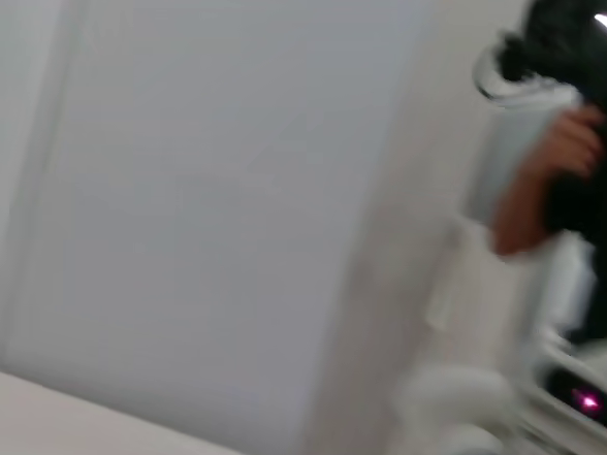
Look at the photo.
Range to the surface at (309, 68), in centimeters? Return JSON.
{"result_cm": 72.0}

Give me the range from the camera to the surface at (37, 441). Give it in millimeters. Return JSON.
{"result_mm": 610}

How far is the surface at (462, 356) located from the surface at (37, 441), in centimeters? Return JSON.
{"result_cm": 108.6}

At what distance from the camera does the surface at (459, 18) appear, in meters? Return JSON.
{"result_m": 1.415}

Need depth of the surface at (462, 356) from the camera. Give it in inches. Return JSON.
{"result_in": 58.6}

